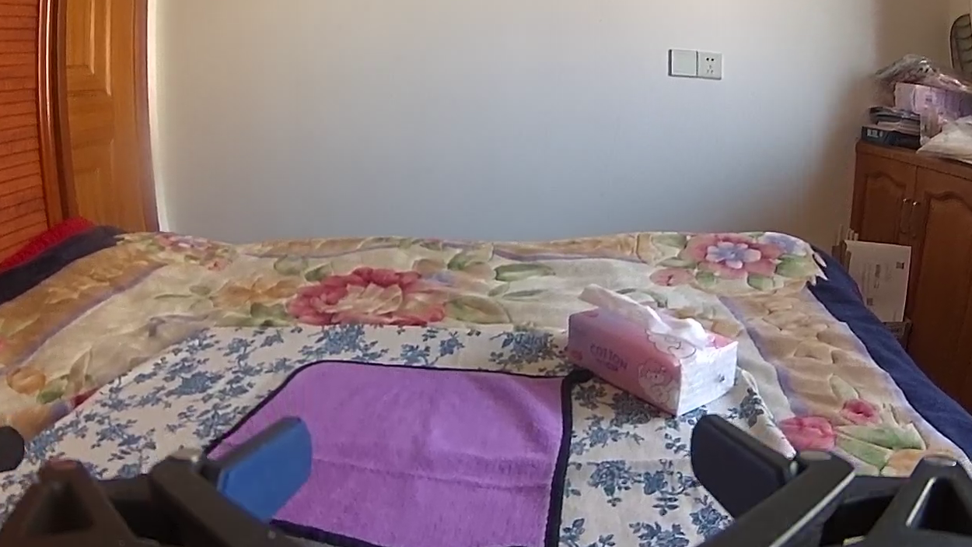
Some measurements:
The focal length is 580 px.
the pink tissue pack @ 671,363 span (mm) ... 180
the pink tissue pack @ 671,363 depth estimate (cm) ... 50
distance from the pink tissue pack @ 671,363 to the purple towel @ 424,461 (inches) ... 9
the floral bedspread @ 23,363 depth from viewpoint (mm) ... 585
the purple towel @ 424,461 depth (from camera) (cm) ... 44
